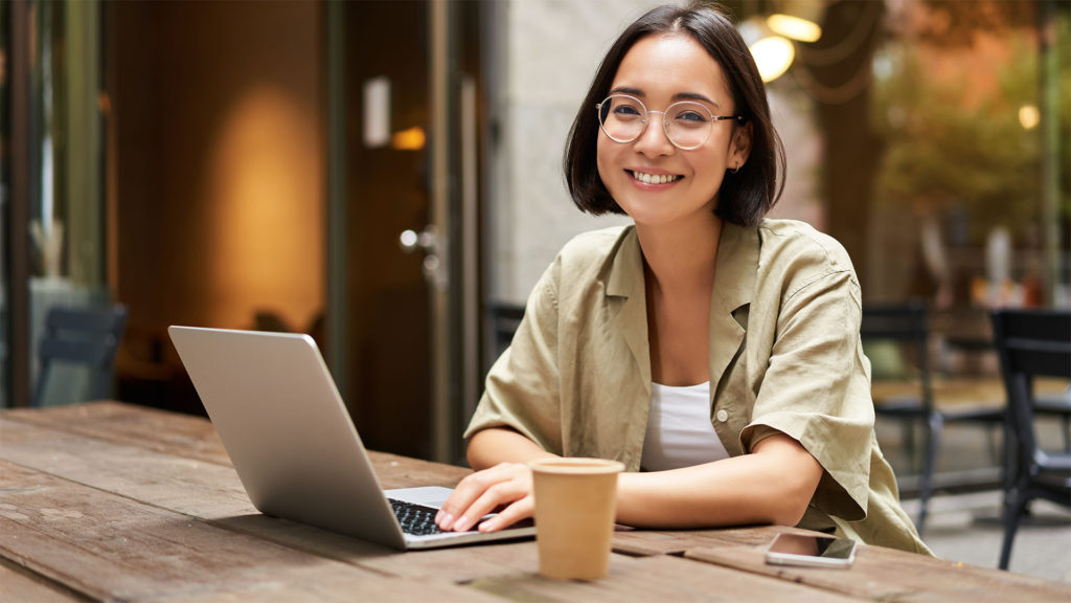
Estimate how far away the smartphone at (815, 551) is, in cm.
103.8
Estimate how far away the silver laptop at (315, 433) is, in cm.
113.3
